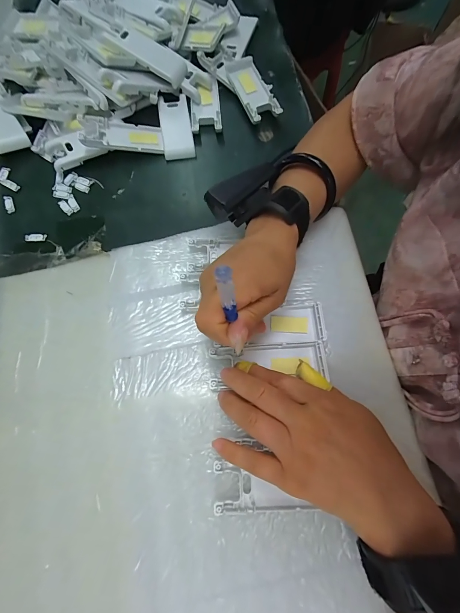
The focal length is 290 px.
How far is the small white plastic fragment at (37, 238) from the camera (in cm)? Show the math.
Edge pixels: (24, 237), (46, 237)
Physical size ≈ 2.6 cm
Apparent size = 46 - 24 = 22 px
Depth = focal length · physical size / apparent size = 290 · 2.6 / 22 = 34.3 cm
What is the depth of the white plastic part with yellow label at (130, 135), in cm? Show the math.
Edge pixels: (79, 138), (190, 126)
Physical size ≈ 14.1 cm
Apparent size = √((190 - 79)² + (138 - 126)²) = 112 px
Depth = focal length · physical size / apparent size = 290 · 14.1 / 112 = 36.5 cm
